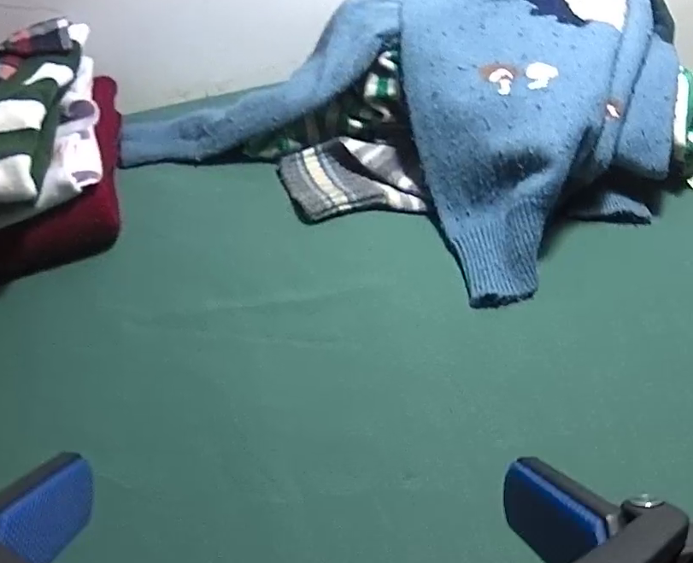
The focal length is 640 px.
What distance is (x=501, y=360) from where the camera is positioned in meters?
0.36

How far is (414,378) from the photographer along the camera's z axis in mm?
351

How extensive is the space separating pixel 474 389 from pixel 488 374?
0.01 meters

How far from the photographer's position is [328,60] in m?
0.48

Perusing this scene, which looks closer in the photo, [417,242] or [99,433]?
[99,433]

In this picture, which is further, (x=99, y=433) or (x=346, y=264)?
(x=346, y=264)

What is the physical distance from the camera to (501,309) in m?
0.38

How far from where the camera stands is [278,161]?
0.49 metres

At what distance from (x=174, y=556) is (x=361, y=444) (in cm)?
11.1

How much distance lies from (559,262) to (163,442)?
10.78 inches

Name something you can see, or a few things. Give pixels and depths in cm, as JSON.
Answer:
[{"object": "green table", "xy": [284, 352], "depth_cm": 36.7}, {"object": "blue sweater", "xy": [508, 121], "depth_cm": 40.3}]

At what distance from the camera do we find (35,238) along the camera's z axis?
15.89 inches

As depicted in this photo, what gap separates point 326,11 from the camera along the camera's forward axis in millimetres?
569

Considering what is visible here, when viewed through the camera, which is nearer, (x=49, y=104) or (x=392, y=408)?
(x=392, y=408)

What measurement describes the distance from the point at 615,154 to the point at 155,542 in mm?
383

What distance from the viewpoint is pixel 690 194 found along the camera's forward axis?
460 millimetres

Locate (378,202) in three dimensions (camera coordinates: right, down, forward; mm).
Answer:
(23, -56, 454)

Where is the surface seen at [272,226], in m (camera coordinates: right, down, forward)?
(-0.052, -0.039, 0.446)
